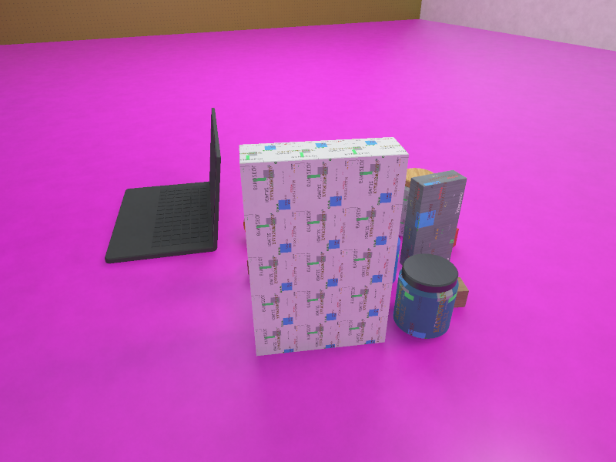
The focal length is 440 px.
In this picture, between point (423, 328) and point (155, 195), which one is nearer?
point (423, 328)

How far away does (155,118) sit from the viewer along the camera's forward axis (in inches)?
63.21

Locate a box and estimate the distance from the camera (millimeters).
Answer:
(321, 239), 554 millimeters

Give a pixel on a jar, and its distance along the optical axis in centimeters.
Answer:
(426, 296), 62.8 centimeters

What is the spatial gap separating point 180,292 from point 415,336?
1.322 ft

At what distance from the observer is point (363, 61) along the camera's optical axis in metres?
2.521

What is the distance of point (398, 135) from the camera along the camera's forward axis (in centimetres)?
146.0

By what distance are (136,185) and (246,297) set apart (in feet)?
1.814

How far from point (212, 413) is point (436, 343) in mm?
341

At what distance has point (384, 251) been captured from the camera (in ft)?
1.894

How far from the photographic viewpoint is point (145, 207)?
1.007 m

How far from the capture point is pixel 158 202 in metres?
1.030

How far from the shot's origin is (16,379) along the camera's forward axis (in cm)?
60.9

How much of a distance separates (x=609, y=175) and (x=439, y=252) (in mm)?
705

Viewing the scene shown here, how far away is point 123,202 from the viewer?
103.0cm

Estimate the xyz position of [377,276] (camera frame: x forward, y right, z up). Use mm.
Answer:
(599, 95, -63)

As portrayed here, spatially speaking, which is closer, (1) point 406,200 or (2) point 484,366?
(2) point 484,366

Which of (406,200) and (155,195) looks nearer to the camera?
(406,200)

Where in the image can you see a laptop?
(169, 216)

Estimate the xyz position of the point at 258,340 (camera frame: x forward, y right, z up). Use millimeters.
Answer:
(629, -71, -157)
